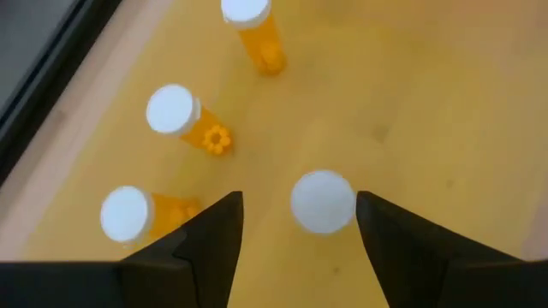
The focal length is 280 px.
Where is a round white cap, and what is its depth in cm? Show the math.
Position in the image: (322, 193)
Edge pixels: (323, 170), (323, 233)
Span in pixels = 233 - 170 = 63 px
Actual span ≈ 2.5 cm
Depth = focal length × actual span / span in pixels = 280 × 2.5 / 63 = 11.1 cm
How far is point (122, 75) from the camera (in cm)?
22.7
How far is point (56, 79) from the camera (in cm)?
22.9
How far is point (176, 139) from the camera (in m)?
0.205
